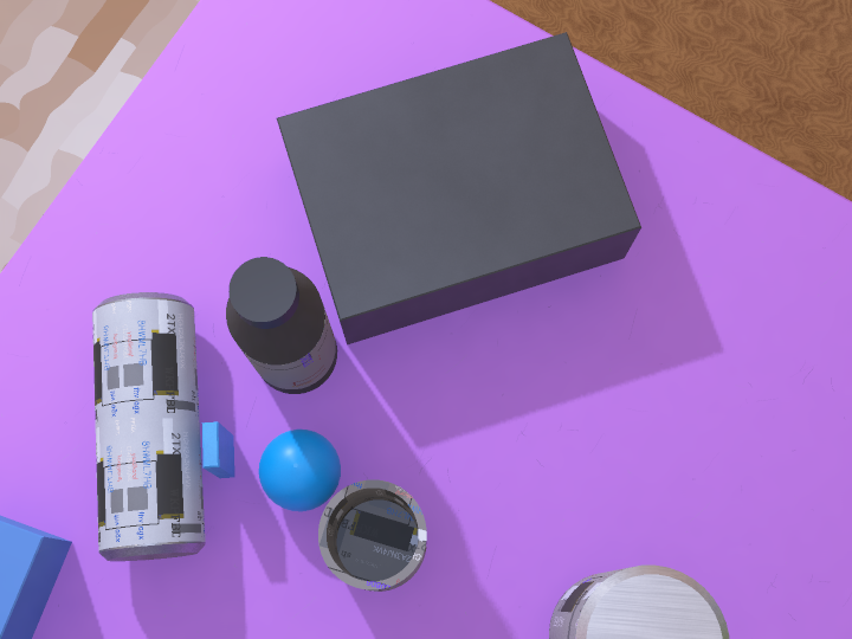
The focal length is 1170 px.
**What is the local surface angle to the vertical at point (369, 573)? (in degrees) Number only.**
90

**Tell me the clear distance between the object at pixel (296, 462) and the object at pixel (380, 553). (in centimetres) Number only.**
0.7

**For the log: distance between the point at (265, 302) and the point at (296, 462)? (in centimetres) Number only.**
11.0

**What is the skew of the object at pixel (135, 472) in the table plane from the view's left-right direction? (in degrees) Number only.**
85

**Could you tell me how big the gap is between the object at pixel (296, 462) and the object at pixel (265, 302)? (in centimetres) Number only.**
2.3

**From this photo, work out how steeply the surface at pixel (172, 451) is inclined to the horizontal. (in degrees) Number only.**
38

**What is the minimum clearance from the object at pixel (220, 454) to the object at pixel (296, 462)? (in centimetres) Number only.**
1.6

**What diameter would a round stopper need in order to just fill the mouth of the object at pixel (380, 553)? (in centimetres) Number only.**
4.4

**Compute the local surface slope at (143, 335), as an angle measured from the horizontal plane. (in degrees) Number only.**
12

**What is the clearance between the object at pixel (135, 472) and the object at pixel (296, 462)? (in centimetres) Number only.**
2.9

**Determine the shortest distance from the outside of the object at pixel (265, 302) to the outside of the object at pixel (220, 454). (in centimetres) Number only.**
3.3

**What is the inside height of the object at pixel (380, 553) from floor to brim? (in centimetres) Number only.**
6.5

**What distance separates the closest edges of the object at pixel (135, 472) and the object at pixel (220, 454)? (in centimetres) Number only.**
0.5

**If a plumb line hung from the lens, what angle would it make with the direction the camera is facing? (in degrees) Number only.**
14

